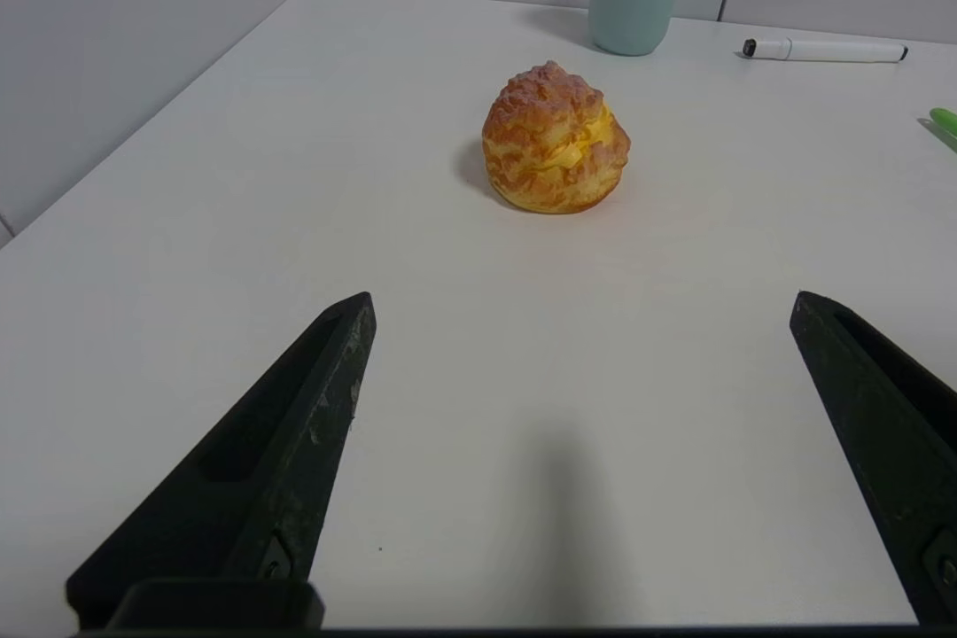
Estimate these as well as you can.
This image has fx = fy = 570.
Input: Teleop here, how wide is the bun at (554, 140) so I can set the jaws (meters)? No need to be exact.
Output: About 0.08 m.
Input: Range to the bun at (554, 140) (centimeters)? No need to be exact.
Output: It's about 28 cm away.
